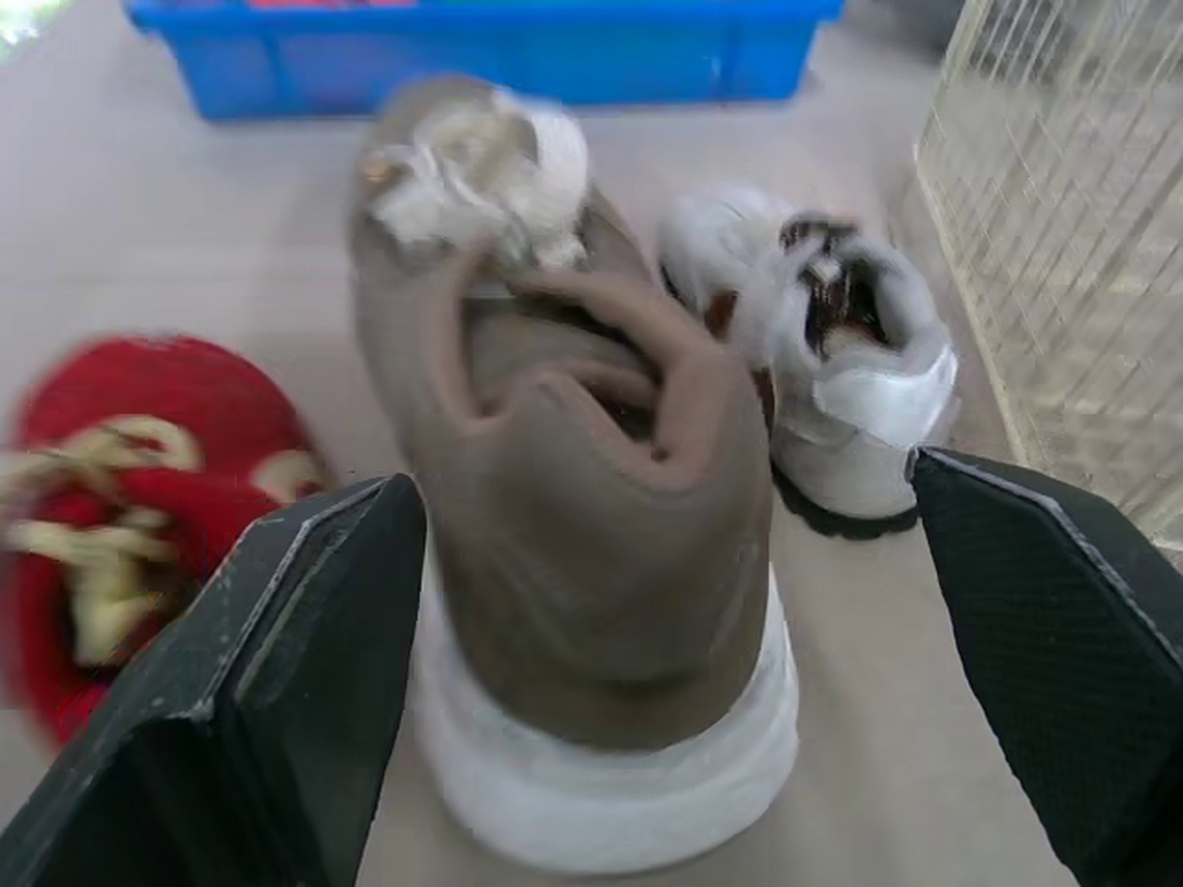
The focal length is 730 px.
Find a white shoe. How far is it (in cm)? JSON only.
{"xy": [864, 392], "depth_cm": 18.0}
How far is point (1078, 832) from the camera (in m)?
0.066
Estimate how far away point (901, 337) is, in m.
0.188
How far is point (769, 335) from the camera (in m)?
0.198
